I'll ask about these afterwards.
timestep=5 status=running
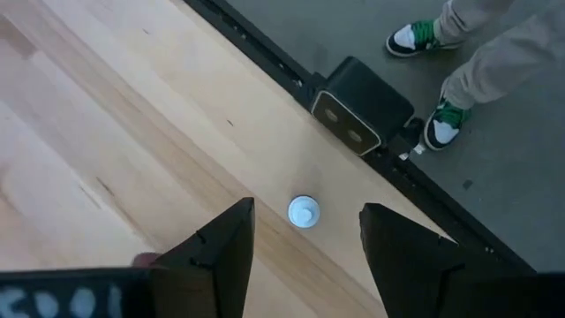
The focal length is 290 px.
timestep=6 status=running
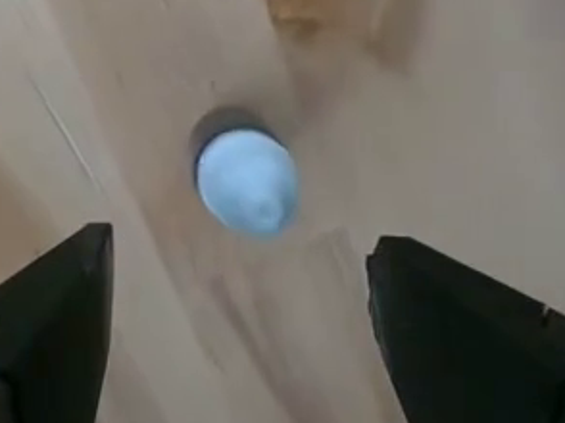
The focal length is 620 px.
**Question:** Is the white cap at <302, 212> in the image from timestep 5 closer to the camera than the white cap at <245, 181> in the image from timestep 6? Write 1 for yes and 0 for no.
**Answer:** 0

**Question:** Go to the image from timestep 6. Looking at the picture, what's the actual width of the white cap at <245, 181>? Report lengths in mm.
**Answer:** 19

